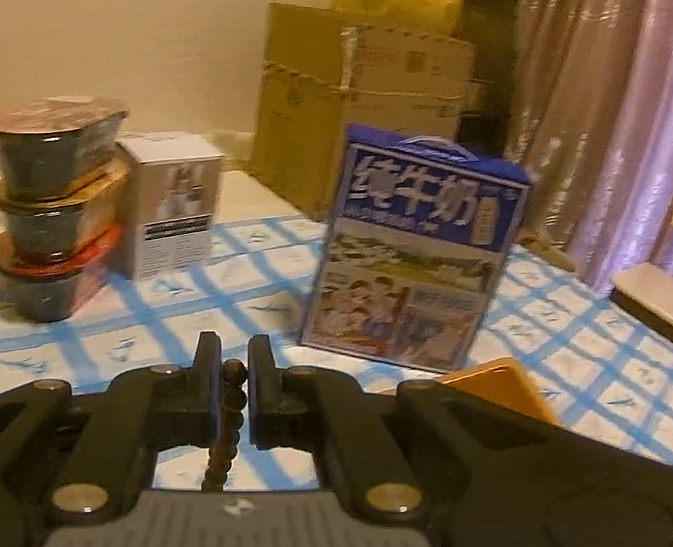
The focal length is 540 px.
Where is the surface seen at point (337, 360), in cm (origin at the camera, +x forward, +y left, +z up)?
(67.9, -0.3, -11.1)

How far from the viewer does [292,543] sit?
56 millimetres

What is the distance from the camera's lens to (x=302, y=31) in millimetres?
980

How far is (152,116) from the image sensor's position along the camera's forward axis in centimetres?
122.7

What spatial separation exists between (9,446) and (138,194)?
64.1cm

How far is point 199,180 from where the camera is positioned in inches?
28.23

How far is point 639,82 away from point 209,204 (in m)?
1.547

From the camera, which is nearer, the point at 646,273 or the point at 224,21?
the point at 224,21

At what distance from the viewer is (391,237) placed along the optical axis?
619mm

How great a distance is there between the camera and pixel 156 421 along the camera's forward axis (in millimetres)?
90

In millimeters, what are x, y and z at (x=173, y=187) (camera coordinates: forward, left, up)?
(692, 219, 115)

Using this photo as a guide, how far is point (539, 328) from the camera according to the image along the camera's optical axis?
871mm

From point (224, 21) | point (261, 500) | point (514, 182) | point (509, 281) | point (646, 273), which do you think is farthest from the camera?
point (646, 273)

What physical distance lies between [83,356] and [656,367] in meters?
0.911

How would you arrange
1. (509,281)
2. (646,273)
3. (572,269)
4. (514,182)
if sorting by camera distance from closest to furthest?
1. (514,182)
2. (509,281)
3. (646,273)
4. (572,269)

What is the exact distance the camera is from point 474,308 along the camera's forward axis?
0.659 m

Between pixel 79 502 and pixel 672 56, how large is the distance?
1.972 metres

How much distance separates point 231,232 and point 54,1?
65.6 centimetres

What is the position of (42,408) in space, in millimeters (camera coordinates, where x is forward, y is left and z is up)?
(78, 48, -24)

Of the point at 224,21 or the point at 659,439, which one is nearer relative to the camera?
the point at 659,439

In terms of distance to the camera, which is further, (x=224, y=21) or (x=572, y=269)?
(x=572, y=269)

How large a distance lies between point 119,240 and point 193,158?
0.157 meters

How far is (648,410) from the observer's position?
2.335 ft
